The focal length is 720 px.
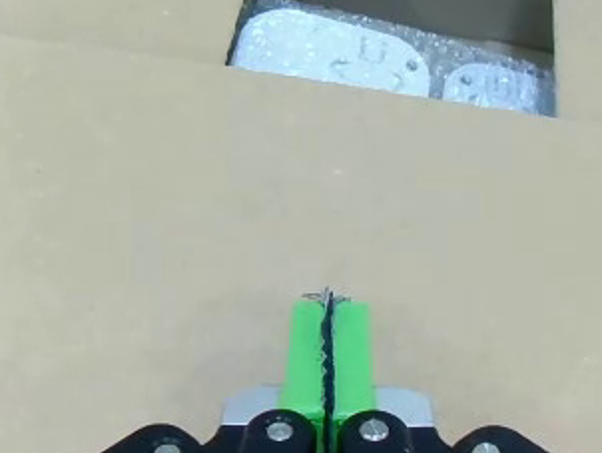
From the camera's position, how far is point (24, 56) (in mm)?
204

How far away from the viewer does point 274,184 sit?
0.178m

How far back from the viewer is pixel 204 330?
0.161 meters

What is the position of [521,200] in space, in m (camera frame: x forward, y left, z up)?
(0.176, -0.055, 0.006)

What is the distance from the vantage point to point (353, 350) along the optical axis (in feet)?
0.403

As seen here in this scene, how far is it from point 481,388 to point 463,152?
61mm

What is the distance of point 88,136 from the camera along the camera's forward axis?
184 millimetres

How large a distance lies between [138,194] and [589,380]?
0.384ft

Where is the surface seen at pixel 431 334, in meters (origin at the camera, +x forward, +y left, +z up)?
(0.162, -0.029, -0.025)

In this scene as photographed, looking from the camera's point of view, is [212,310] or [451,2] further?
[451,2]

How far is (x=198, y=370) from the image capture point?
157 mm

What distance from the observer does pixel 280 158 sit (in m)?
0.181

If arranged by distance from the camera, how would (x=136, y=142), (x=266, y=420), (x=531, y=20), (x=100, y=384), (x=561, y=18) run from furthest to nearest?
(x=531, y=20), (x=561, y=18), (x=136, y=142), (x=100, y=384), (x=266, y=420)

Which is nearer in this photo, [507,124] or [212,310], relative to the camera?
[212,310]

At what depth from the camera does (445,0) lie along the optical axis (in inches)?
12.67

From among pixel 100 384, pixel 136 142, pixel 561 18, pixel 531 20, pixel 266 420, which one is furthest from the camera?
pixel 531 20

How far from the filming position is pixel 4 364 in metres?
0.160

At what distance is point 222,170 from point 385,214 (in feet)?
0.138

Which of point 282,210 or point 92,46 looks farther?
point 92,46

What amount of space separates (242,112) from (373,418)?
105mm

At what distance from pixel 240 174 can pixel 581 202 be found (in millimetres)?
87

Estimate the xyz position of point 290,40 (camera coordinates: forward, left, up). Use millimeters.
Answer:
(237, 4, 62)

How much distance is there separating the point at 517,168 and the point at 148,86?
0.337 feet
